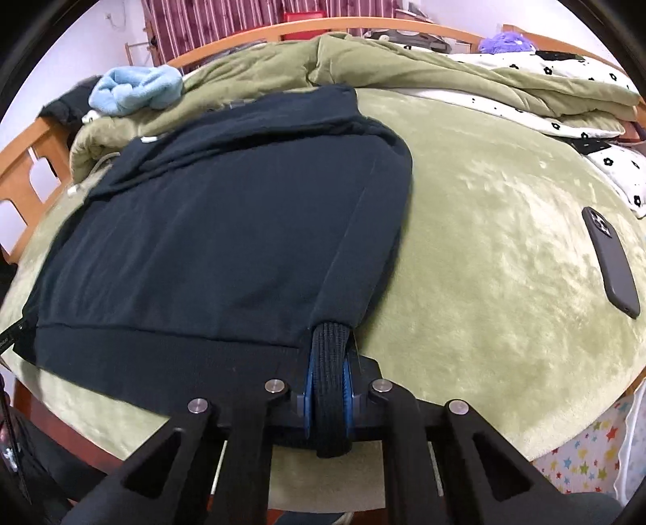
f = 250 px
1. In terms of distance from the camera, does the sweater at column 226, row 225 exceed pixel column 486, row 358?
yes
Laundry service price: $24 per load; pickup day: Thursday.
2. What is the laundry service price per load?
The laundry service costs $24 per load.
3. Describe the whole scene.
A wide-angle view looks over a wooden-framed bed covered with a light green blanket, where a dark sweatshirt and a dark phone lie. A black gripper in the foreground has hold of the sweatshirt's cuff. Rumpled bedding, a light blue cloth and a purple item are near the far end, with a purplish curtain behind.
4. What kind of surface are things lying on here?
A bed with a soft green blanket
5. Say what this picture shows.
A black gripper is holding the sleeve of a dark sweatshirt spread out on a green blanket, with a phone lying nearby.
6. Report the depth value at pixel column 449, row 249.
roughly 0.157 metres
